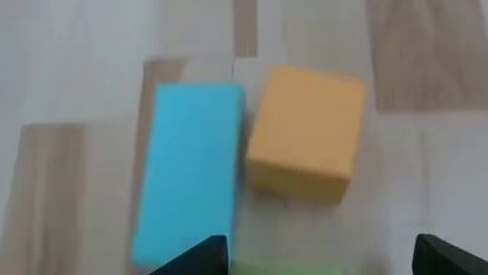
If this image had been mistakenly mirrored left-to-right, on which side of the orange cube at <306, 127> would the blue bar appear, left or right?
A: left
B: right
B: right

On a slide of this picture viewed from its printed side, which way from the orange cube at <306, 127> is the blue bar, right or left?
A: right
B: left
B: left

